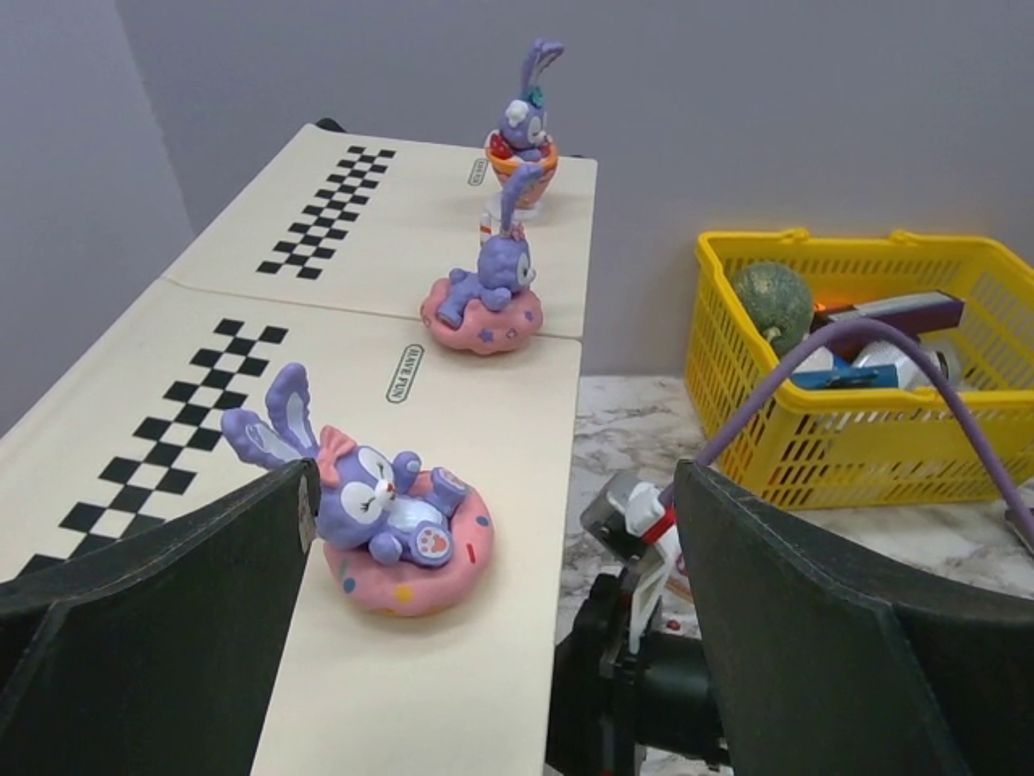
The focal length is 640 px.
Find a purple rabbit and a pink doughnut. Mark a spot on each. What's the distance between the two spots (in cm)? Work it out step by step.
Purple rabbit: pixel (372, 510), depth ~ 21.5 cm
Pink doughnut: pixel (404, 589), depth ~ 21.9 cm
Difference in the image plane ~ 3.0 cm
Depth difference = 21.9 - 21.5 = 0.4 cm
Distance = sqrt(difference in the image plane**2 + depth difference**2) = sqrt(3.0**2 + 0.4**2) = 3.0 cm
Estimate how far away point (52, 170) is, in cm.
50.1
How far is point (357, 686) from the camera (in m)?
0.210
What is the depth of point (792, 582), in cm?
8.4
